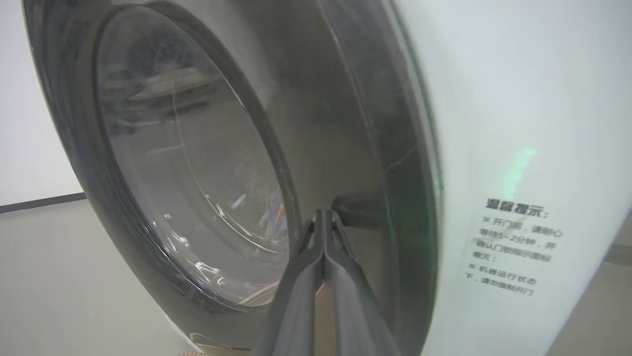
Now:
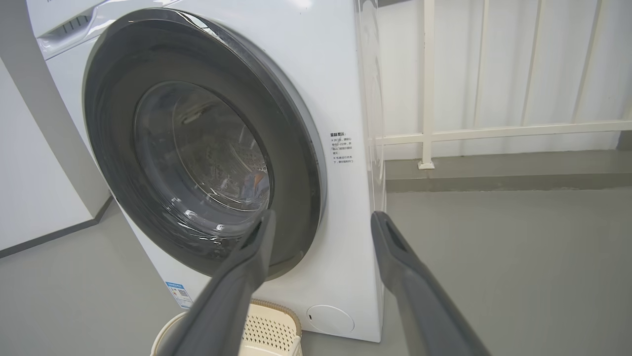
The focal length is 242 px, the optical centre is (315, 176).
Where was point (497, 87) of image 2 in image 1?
out of view
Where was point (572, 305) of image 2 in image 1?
out of view
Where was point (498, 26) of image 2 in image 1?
out of view
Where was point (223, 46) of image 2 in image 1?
out of view
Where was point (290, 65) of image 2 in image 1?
out of view
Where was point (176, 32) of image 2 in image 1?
out of view
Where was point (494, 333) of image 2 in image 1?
out of view
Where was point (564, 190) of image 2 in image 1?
out of view
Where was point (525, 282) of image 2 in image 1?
out of view
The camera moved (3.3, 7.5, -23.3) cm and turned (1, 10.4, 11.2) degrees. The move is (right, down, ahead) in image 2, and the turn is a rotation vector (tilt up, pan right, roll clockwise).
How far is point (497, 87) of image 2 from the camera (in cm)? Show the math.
In image 1: out of view, so can't triangulate
Estimated depth: about 88.5 cm
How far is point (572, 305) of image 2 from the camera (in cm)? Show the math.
In image 1: out of view, so can't triangulate
Estimated depth: about 50.6 cm
